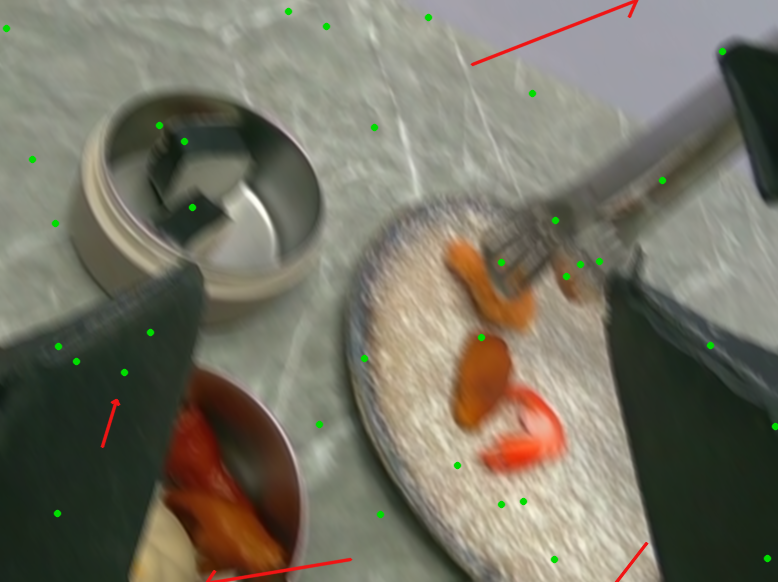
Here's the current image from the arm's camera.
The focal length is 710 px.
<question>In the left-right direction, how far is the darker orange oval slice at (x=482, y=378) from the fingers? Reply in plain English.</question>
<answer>Estimate: 1.4 in right.</answer>
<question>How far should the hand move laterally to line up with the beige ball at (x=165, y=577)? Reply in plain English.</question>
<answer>My estimate is 3.2 in left.</answer>
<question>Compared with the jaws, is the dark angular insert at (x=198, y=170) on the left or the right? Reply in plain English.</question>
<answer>Going by the photo, left.</answer>
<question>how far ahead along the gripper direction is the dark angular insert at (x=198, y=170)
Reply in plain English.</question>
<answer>5.9 in along the approach axis.</answer>
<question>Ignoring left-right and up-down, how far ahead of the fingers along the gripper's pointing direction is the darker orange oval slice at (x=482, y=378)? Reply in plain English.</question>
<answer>Approx. 3.8 in.</answer>
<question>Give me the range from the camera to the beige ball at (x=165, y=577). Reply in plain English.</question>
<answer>Estimated at 9.2 in.</answer>
